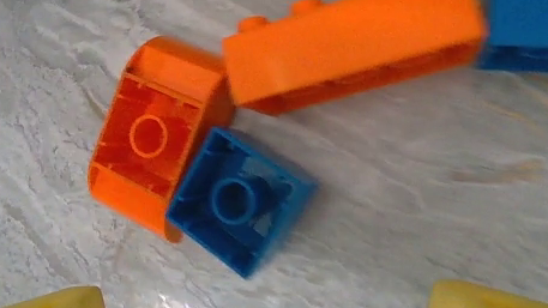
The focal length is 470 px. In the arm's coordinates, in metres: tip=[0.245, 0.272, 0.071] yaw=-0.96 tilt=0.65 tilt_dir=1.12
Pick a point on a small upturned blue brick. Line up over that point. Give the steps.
Small upturned blue brick: at (239, 201)
Where the gripper would land: (329, 260)
Offset right in the picture: about -0.022 m
Offset up in the picture: about 0.019 m
Picture right, in the arm's axes = (cos(yaw), sin(yaw)) = (cos(-0.96), sin(-0.96)) = (0.574, -0.819)
Picture up, in the arm's axes = (-sin(yaw), cos(yaw)) = (0.819, 0.574)
Move = offset right * picture right + offset up * picture up = -0.022 * (0.574, -0.819) + 0.019 * (0.819, 0.574) = (0.003, 0.029) m
New position = tip + move = (0.245, 0.272) + (0.003, 0.029) = (0.248, 0.301) m
Length of the move = sqrt(0.003^2 + 0.029^2) = 0.029 m
Lined up to begin with (within 0.02 m)? 0.029 >= 0.02, so no
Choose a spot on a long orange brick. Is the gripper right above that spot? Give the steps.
Long orange brick: at (356, 50)
Where the gripper would land: (329, 260)
Offset right in the picture: about 0.017 m
Offset up in the picture: about 0.056 m
Picture right, in the arm's axes = (cos(yaw), sin(yaw)) = (cos(-0.96), sin(-0.96)) = (0.574, -0.819)
Picture up, in the arm's axes = (-sin(yaw), cos(yaw)) = (0.819, 0.574)
Move = offset right * picture right + offset up * picture up = 0.017 * (0.574, -0.819) + 0.056 * (0.819, 0.574) = (0.056, 0.018) m
New position = tip + move = (0.245, 0.272) + (0.056, 0.018) = (0.301, 0.290) m
Length of the move = sqrt(0.056^2 + 0.018^2) = 0.059 m
Lined up (within 0.02 m)? 0.059 >= 0.02, so no
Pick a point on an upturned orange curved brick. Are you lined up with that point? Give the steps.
Upturned orange curved brick: at (150, 134)
Where the gripper would land: (329, 260)
Offset right in the picture: about -0.050 m
Offset up in the picture: about 0.041 m
Picture right, in the arm's axes = (cos(yaw), sin(yaw)) = (cos(-0.96), sin(-0.96)) = (0.574, -0.819)
Picture up, in the arm's axes = (-sin(yaw), cos(yaw)) = (0.819, 0.574)
Move = offset right * picture right + offset up * picture up = -0.050 * (0.574, -0.819) + 0.041 * (0.819, 0.574) = (0.005, 0.064) m
New position = tip + move = (0.245, 0.272) + (0.005, 0.064) = (0.250, 0.336) m
Length of the move = sqrt(0.005^2 + 0.064^2) = 0.064 m
Lined up (within 0.02 m)? 0.064 >= 0.02, so no
